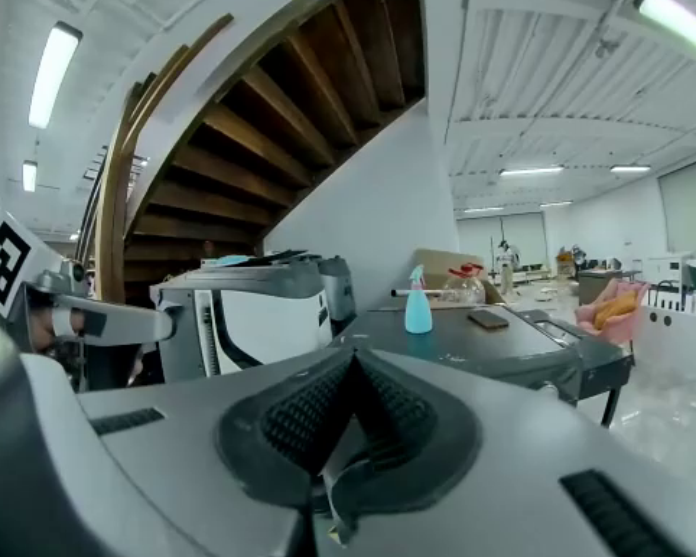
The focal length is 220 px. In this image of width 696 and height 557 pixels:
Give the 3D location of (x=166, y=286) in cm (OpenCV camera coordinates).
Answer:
(-70.3, 5.6, 72.3)

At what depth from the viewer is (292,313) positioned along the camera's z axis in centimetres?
73.2

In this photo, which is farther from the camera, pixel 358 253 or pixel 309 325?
pixel 358 253

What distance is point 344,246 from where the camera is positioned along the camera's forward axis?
6.339ft

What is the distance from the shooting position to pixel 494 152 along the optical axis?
267.8 cm

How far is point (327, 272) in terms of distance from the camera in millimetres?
1444

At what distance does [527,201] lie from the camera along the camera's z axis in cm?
389.3

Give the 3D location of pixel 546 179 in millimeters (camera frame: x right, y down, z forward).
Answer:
(4233, -1934, 3242)

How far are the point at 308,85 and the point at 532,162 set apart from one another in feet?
13.581

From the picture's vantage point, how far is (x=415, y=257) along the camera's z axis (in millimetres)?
1783

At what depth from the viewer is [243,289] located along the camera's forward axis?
2.251ft

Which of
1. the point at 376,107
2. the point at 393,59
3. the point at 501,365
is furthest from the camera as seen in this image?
the point at 376,107

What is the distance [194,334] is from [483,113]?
3.158 metres

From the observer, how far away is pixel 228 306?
0.679 m

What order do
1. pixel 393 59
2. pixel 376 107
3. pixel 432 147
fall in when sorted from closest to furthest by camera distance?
1. pixel 393 59
2. pixel 376 107
3. pixel 432 147

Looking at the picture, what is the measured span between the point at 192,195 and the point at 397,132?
176.3 centimetres

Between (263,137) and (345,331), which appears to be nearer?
(345,331)

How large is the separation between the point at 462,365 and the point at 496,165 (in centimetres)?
433.1

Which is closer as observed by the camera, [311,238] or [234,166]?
[234,166]

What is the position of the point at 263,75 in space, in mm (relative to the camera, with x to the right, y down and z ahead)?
(-466, -1030, 796)

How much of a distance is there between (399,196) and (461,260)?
766 millimetres

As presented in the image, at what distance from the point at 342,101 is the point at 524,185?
451.2 cm

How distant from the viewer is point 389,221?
1.827 meters
